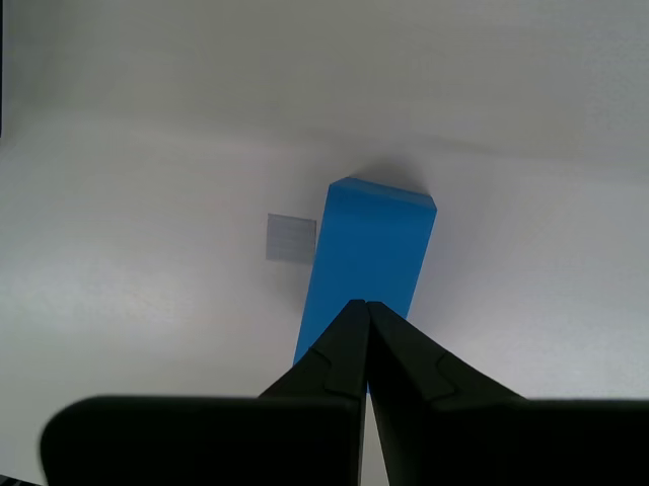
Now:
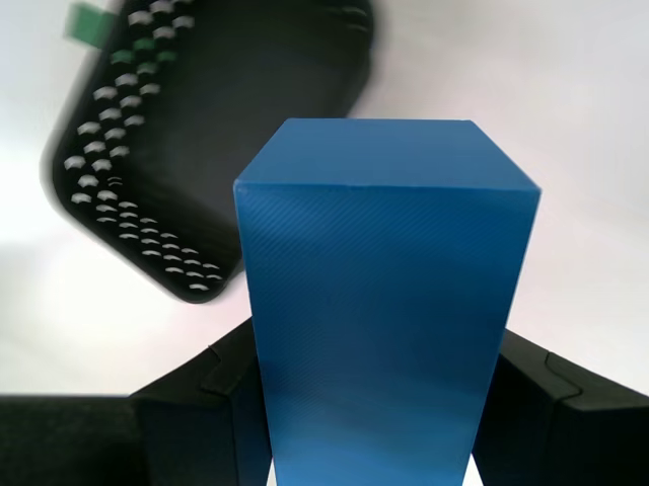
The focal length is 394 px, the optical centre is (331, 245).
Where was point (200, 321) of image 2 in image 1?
out of view
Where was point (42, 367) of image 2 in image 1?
out of view
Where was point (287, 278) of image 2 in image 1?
moved
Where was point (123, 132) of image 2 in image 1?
out of view
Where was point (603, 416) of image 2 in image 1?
on the gripper
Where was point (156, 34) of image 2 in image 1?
out of view
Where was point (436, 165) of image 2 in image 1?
moved
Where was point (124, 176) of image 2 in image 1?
out of view
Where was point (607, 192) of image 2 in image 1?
out of view
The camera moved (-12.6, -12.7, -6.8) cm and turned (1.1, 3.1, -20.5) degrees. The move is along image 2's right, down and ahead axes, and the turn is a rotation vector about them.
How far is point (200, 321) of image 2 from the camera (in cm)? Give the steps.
Match in image 1: out of view, so can't triangulate
Depth by eye ≈ 29.6 cm
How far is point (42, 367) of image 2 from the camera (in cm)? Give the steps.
Match in image 1: out of view, so can't triangulate
Depth by eye ≈ 34.0 cm
